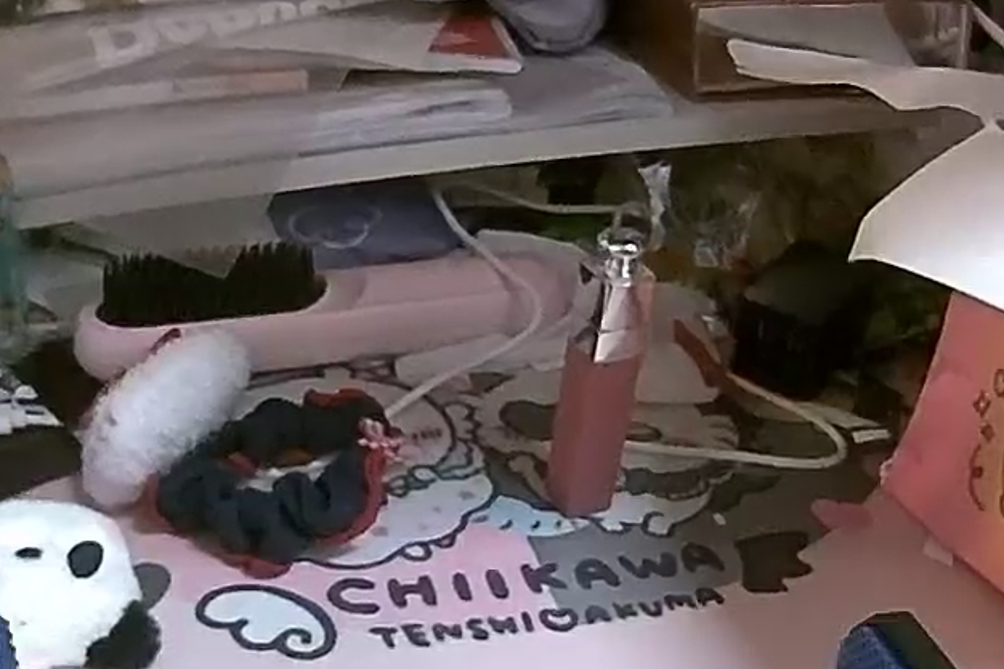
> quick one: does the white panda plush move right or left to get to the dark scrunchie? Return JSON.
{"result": "right"}
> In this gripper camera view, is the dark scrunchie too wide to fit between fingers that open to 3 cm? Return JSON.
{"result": true}
